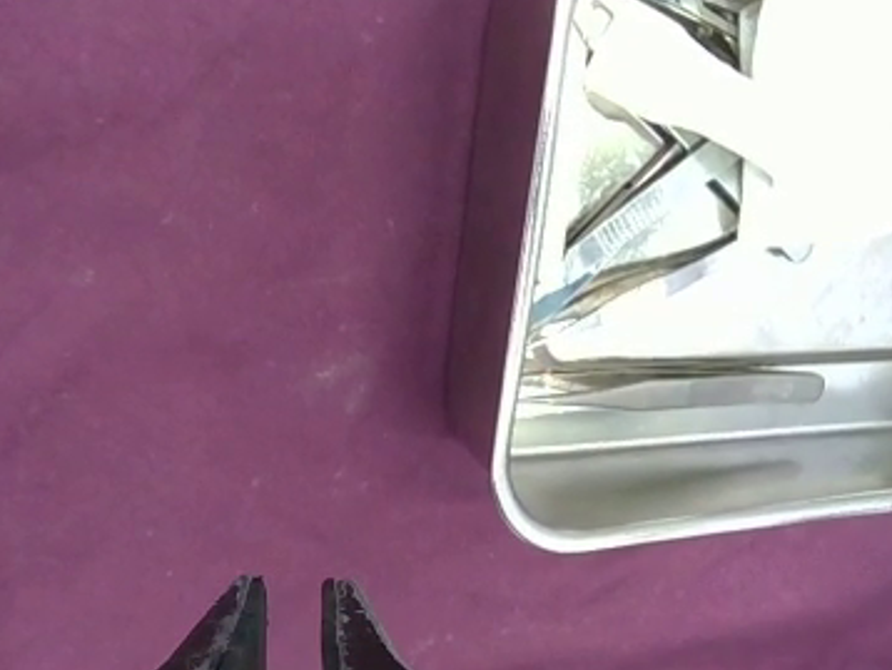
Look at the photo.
### If someone slid the tray at (823, 384) over to the maroon cloth at (3, 173), would it travel up or down in the frame?
Up.

### Toward the maroon cloth at (3, 173): must the tray at (823, 384) shift left or right in the frame?
Left.

### To get to the tray at (823, 384), which way along the depth axis does the maroon cloth at (3, 173) move, closer to the camera or farther from it?
Farther.

